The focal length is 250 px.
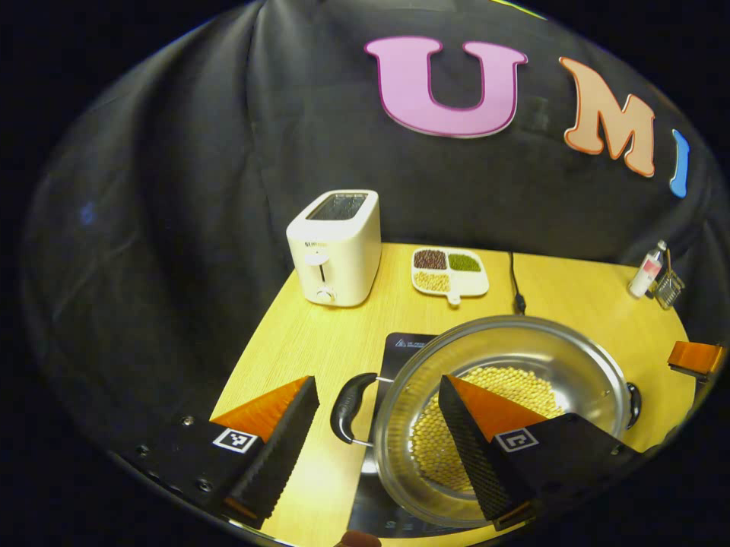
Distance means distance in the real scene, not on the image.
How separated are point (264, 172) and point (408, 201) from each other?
34.3 centimetres

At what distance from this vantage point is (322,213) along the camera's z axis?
41.5cm

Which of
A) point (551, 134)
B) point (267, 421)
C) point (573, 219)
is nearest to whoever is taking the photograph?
point (267, 421)

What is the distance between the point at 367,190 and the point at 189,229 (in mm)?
382

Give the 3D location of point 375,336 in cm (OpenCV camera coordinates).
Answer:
(1.6, 11.5, 38.0)

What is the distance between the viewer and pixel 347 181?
485 mm

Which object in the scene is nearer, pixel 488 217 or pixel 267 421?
pixel 267 421

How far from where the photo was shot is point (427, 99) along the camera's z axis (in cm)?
32.7

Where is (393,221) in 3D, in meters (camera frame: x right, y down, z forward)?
(0.064, -0.135, 0.536)

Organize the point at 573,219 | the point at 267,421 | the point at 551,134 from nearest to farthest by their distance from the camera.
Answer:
the point at 267,421 < the point at 551,134 < the point at 573,219

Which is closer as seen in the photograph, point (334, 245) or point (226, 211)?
point (334, 245)

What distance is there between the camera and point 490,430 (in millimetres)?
68

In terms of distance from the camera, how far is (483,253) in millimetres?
530

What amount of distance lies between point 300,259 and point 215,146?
1.108ft

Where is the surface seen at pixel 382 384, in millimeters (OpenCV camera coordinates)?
(19, 155, 268)

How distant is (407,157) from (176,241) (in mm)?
487

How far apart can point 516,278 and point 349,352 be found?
39.1cm

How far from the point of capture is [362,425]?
9.53 inches

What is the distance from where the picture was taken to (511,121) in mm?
314

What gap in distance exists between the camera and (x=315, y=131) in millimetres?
414

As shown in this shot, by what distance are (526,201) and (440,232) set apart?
0.220 meters

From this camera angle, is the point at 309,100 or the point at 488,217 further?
the point at 488,217

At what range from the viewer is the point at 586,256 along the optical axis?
0.459 m
